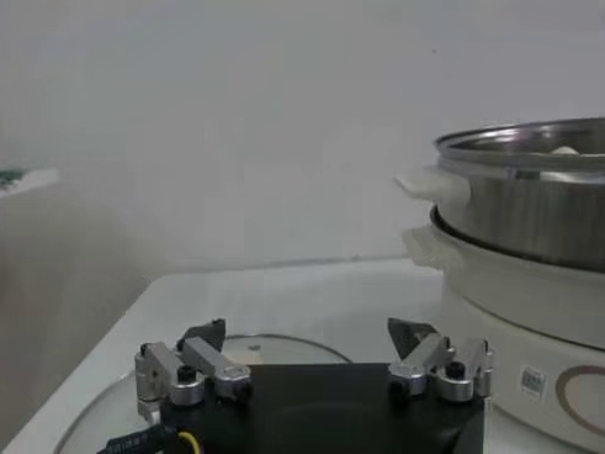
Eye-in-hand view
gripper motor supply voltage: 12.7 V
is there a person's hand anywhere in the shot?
no, there isn't

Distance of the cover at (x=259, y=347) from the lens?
18.0 in

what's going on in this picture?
a robot gripper is open over a white table with a clear round lid lying on it, and a steamer with a metal pot on top stands to the right.

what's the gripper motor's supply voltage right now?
the gripper motor supply is at 12.7 V.

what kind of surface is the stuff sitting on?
it's on a plain white tabletop against a pale wall.

